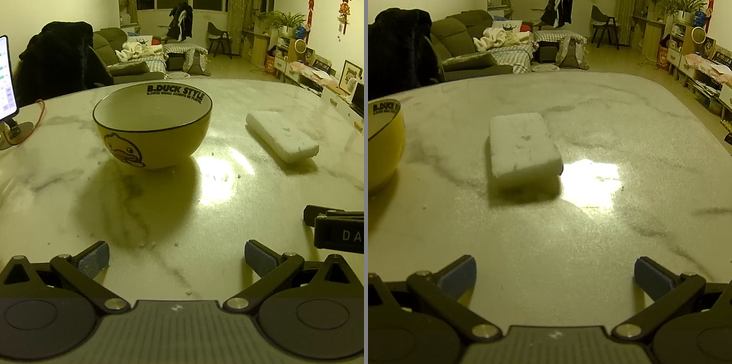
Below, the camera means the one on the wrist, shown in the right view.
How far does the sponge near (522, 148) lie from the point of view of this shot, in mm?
219 mm
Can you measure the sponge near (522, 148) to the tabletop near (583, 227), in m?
0.090 m
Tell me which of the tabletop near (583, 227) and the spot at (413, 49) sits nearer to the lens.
the tabletop near (583, 227)
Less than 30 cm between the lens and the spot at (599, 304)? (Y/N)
Y
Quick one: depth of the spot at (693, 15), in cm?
219.0 cm
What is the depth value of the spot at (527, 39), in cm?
233.0 cm
